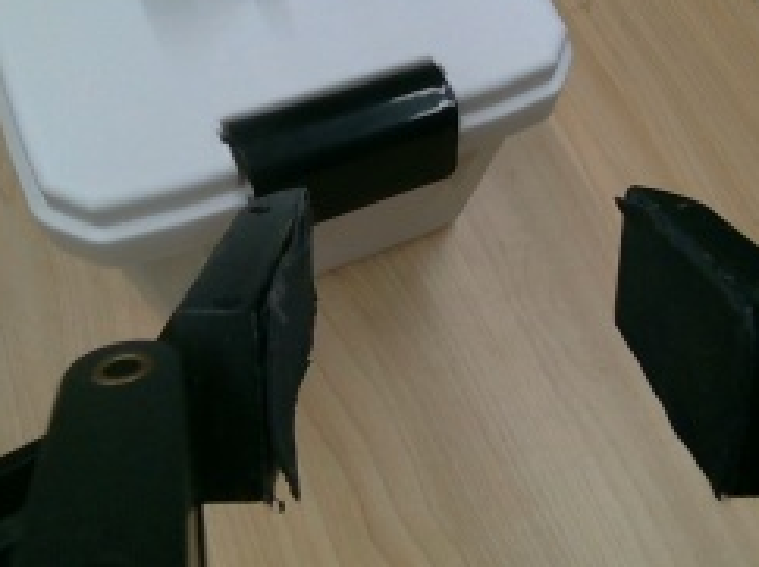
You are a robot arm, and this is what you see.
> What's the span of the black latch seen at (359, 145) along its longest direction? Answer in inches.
2.5
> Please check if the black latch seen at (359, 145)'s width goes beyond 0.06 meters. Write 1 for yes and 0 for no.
0
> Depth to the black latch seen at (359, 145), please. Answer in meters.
0.197
